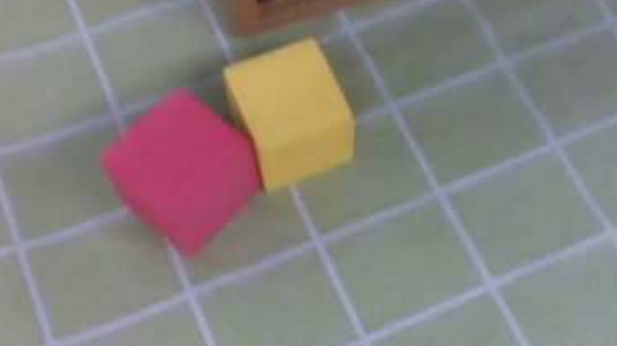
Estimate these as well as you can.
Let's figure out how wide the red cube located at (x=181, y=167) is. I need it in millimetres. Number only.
48
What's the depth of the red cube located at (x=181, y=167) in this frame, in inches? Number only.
13.5
